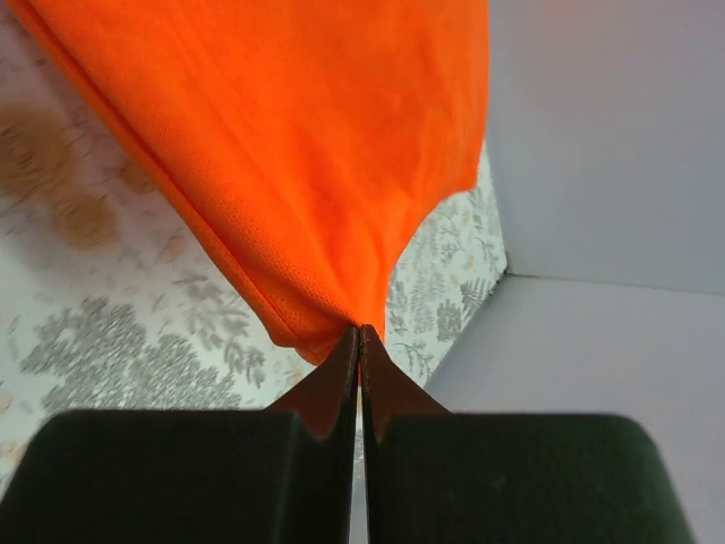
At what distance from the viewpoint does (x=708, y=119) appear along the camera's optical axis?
17.48 inches

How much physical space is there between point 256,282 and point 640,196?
0.54 m

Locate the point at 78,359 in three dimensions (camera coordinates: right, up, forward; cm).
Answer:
(-15.1, -4.4, 23.4)

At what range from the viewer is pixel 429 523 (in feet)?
0.10

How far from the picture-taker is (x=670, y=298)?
1.821 ft

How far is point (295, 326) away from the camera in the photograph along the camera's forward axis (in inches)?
5.60

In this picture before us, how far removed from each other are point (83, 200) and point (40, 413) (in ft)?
0.36

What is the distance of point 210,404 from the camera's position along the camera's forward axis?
298mm

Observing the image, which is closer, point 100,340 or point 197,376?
point 100,340

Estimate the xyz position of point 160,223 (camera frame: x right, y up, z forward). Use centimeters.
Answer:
(-11.9, 3.1, 26.1)

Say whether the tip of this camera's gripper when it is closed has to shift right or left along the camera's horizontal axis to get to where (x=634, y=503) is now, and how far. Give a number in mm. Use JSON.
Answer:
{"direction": "right", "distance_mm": 20}

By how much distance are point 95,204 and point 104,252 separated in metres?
0.03

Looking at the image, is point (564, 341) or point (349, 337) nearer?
point (349, 337)

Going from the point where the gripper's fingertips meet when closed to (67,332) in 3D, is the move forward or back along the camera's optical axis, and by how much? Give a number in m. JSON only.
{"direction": "forward", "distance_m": 0.080}

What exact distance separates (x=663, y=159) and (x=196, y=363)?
51.8 cm

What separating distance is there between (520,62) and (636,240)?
26.3cm

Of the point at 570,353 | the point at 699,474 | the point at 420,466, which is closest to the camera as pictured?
the point at 420,466

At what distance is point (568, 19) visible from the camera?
0.46 metres

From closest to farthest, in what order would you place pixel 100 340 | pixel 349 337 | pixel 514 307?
pixel 349 337, pixel 100 340, pixel 514 307

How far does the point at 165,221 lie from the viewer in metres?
0.26

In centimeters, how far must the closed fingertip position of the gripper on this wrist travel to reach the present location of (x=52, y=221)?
17.5

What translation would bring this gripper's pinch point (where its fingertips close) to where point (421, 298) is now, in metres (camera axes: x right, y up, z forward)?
(0.066, -0.005, 0.341)

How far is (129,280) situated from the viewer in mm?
251

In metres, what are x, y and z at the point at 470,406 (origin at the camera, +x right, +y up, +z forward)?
(0.127, -0.153, 0.525)

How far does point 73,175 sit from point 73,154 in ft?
0.03

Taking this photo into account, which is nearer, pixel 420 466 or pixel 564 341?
pixel 420 466

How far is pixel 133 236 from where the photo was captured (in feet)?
0.82
